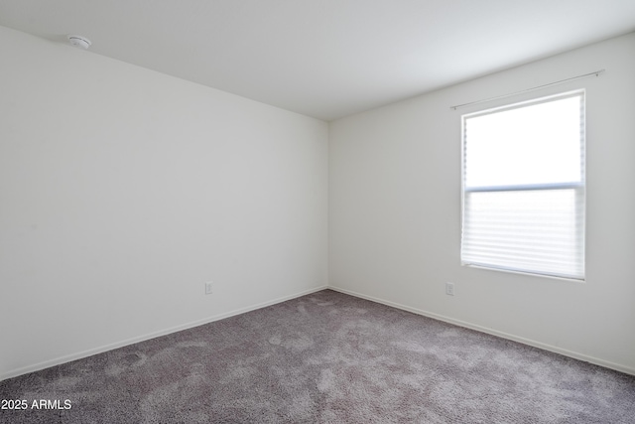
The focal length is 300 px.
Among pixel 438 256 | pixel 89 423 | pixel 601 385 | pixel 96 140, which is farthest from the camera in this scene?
pixel 438 256

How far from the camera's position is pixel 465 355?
248 cm

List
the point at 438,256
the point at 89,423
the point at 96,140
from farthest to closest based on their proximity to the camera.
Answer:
the point at 438,256 → the point at 96,140 → the point at 89,423

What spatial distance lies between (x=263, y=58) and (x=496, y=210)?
2.61m

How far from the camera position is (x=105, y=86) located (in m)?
2.56

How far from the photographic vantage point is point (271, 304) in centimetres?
379

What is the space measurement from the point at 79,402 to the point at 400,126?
12.4ft

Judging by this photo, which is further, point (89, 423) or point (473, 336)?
point (473, 336)

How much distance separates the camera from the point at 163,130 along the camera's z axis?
9.52 ft

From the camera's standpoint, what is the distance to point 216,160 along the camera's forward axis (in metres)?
3.30

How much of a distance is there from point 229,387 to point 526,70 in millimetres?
3539

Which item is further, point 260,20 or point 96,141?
point 96,141

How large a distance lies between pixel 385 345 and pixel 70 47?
3.62m

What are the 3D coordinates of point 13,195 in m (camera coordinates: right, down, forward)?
(-2.22, -0.12, 2.18)

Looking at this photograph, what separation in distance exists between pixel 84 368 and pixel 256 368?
130 centimetres

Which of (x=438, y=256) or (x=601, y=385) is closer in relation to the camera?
(x=601, y=385)

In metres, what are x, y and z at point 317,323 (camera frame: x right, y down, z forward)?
(-0.01, 1.18, 3.19)

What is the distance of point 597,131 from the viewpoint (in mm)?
2350

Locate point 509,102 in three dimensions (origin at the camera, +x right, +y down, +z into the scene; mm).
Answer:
(1780, -1012, 2779)

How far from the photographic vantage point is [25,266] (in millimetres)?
2230

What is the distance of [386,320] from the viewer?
10.7 ft

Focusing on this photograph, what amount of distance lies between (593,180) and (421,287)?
185 cm

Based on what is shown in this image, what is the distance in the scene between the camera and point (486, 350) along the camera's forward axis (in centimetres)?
259
